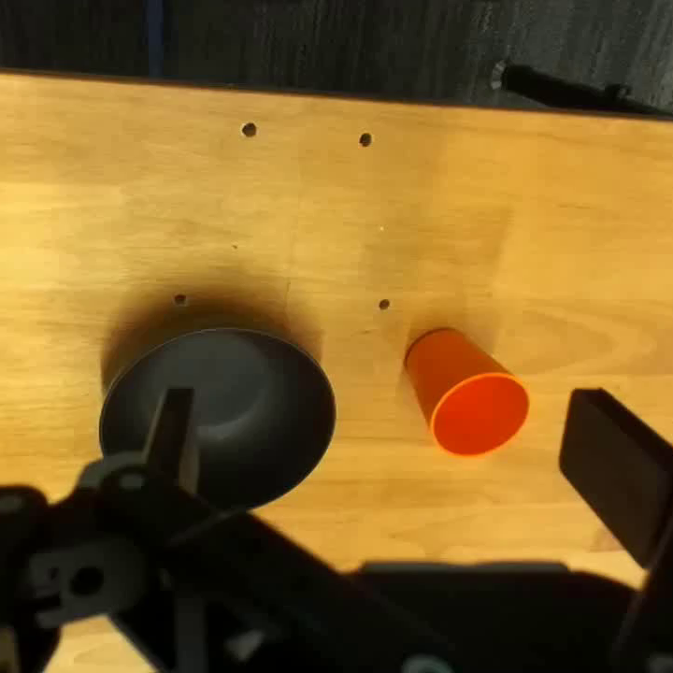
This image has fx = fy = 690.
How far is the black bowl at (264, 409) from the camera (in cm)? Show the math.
Real size ≈ 17.3 cm
Edge pixels: (129, 366), (321, 456)
Size in the image = √((321 - 129)² + (456 - 366)²) = 212 px
Distance = focal length × real size / size in the image = 690 × 17.3 / 212 = 56.3 cm
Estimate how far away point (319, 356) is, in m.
0.562
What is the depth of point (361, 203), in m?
0.497
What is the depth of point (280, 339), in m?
0.499
